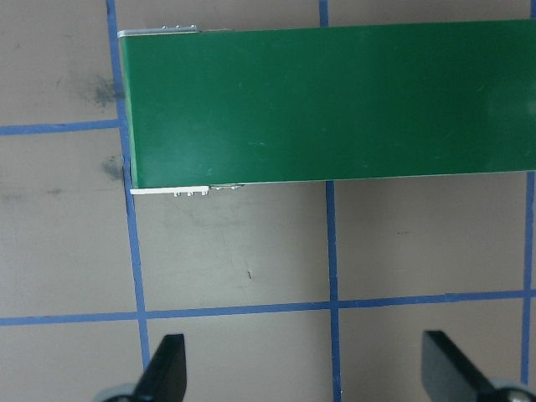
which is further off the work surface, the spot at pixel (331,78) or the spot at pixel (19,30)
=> spot at pixel (331,78)
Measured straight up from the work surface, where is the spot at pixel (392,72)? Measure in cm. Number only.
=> 6.4
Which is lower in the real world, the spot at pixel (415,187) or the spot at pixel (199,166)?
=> spot at pixel (415,187)
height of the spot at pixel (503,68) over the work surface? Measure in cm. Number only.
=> 6.2
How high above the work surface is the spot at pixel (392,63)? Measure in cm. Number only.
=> 6.4
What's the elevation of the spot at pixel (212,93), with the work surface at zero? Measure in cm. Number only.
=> 6.8
